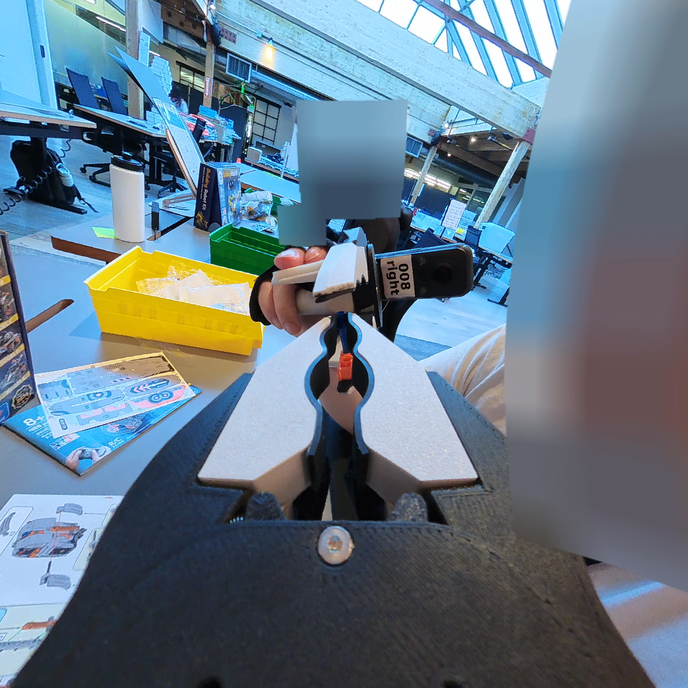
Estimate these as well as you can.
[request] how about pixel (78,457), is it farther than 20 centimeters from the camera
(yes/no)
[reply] Yes
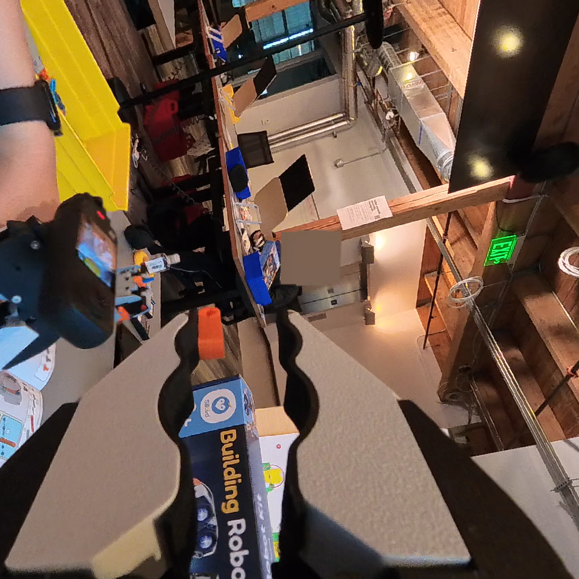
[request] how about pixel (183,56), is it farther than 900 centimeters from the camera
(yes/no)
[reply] No
